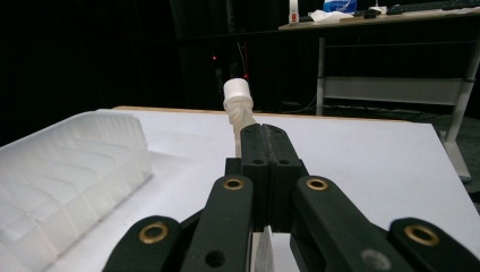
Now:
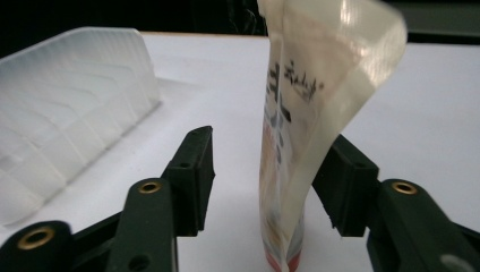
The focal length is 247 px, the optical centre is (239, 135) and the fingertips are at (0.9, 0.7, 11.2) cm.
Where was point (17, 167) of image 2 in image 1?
[17, 242]
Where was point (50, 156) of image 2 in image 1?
[48, 231]
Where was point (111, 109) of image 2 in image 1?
[108, 184]
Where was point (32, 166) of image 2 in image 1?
[30, 240]
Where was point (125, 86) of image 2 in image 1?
[121, 163]
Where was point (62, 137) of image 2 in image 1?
[62, 212]
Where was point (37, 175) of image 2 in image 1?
[33, 249]
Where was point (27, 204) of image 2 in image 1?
out of view
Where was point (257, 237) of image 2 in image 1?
out of view
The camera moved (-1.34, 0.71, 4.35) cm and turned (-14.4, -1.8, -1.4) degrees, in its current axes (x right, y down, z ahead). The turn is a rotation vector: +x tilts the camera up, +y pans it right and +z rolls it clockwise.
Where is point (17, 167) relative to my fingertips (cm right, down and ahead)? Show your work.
Same point in image 1: (17, 242)
Lens distortion: small
Without the rotation = (17, 242) rotated by (14.4, 1.8, 1.4) degrees = (43, 168)
Disparity in x = 43 − 17 = 26 px
Pixels from centre = 43 − 239 = -196 px
Depth = (focal length × move right − pixels from centre × move ahead) ÷ disparity = (247 × (-1.34) − (-196) × 4.35) ÷ 26 = (-330.98 − (-852.6)) ÷ 26 = 521.62 ÷ 26 = 20.1 cm
Right of the camera ≈ -18.3 cm
Down from the camera ≈ 2.6 cm
Offset = (right, down, depth) − fingertips = (-18.3, 2.6, 20.1) − (0.9, 0.7, 11.2) = (-19.2, 1.9, 8.9) cm
Is that point where the fingertips would close? no
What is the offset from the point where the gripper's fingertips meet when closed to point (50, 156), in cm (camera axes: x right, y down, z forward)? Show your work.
Same point in image 1: (48, 231)
Lens distortion: small
Without the rotation = (48, 231) rotated by (14.4, 1.8, 1.4) degrees = (69, 159)
Disparity in x = 69 − 50 = 19 px
Pixels from centre = 69 − 239 = -170 px
Depth = (focal length × move right − pixels from centre × move ahead) ÷ disparity = (247 × (-1.34) − (-170) × 4.35) ÷ 19 = (-330.98 − (-739.5)) ÷ 19 = 408.52 ÷ 19 = 21.5 cm
Right of the camera ≈ -16.7 cm
Down from the camera ≈ 1.9 cm
Offset = (right, down, depth) − fingertips = (-16.7, 1.9, 21.5) − (0.9, 0.7, 11.2) = (-17.6, 1.2, 10.3) cm
Is that point where the fingertips would close? no
